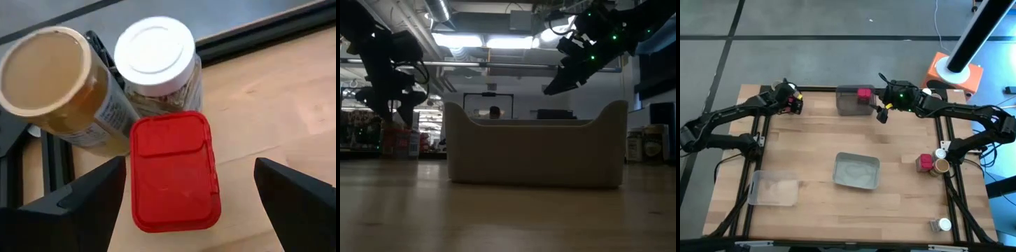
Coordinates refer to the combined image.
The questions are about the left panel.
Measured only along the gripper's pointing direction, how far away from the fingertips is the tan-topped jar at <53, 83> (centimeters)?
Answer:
Estimated 2.9cm.
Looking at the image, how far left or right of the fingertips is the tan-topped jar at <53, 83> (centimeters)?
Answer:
About 7.1cm left, I think.
